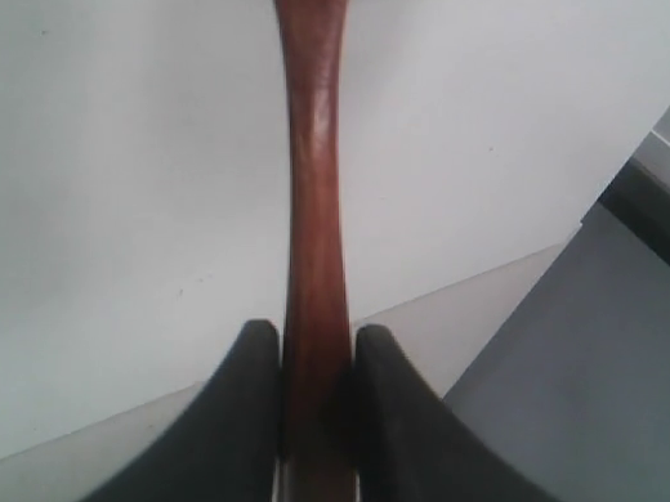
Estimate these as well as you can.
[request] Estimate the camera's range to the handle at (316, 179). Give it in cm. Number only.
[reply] 10.6
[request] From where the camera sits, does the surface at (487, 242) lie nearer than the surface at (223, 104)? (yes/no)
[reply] no
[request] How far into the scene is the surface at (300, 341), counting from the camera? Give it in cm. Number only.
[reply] 10.7
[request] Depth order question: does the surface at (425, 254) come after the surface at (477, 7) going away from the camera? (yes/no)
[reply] yes
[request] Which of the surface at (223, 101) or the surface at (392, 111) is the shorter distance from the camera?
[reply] surface at (223, 101)
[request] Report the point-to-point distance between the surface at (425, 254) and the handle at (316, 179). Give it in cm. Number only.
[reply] 45.2
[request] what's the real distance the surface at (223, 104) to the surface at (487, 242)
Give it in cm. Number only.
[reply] 37.2
